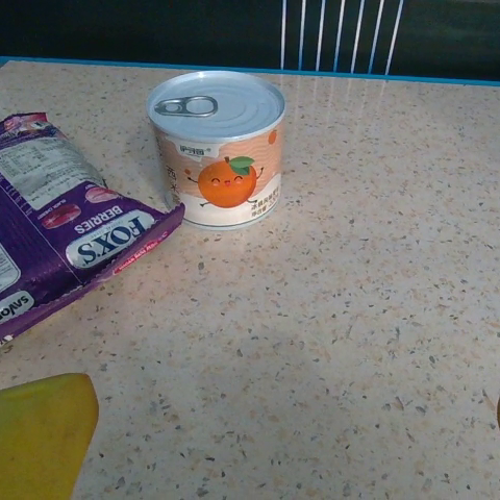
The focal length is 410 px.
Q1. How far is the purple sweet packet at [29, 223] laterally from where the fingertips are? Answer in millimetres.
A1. Left: 129 mm.

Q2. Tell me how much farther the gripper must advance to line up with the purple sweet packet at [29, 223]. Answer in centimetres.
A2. 10.9 cm.

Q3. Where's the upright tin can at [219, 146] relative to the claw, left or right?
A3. Left.

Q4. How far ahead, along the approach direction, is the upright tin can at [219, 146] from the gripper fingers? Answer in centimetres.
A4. 13.3 cm.

